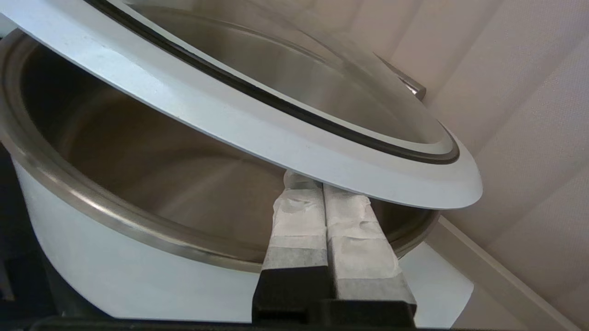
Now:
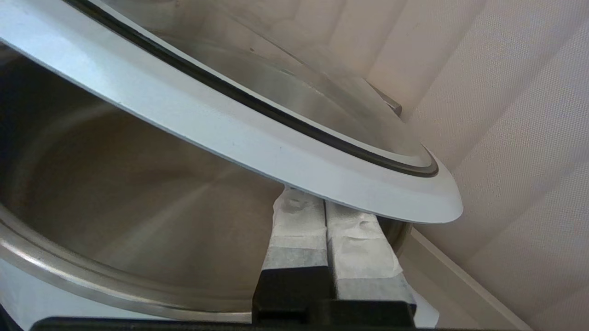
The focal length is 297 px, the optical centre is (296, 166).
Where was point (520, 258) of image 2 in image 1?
[546, 240]
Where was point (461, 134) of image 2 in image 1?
[486, 116]
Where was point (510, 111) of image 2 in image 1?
[538, 91]
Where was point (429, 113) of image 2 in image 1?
[453, 97]
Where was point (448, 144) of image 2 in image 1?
[473, 126]
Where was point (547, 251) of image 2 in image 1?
[575, 232]
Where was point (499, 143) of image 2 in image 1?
[526, 124]
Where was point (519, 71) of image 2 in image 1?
[549, 51]
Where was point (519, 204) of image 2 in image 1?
[546, 186]
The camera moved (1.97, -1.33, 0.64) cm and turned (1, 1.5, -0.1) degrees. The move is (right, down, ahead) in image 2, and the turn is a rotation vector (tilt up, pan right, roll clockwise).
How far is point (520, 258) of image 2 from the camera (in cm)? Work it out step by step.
Same point in image 1: (546, 240)
Lens distortion: small
Without the rotation = (546, 240) rotated by (-1, -1.5, 0.1) degrees = (534, 244)
Parallax in x = 534 - 520 = 14 px
Pixels from centre = 534 - 296 = 238 px
Depth = (focal length × move right - pixels from centre × move ahead) / parallax = (297 × 1.97 - 238 × 0.64) / 14 = (585.09 - 152.32) / 14 = 432.77 / 14 = 30.9 cm
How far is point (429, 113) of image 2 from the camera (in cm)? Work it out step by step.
Same point in image 1: (453, 97)
Lens distortion: small
Without the rotation = (453, 97) rotated by (-1, -1.5, 0.1) degrees = (443, 104)
Parallax in x = 443 - 429 = 14 px
Pixels from centre = 443 - 296 = 147 px
Depth = (focal length × move right - pixels from centre × move ahead) / parallax = (297 × 1.97 - 147 × 0.64) / 14 = (585.09 - 94.08) / 14 = 491.01 / 14 = 35.1 cm
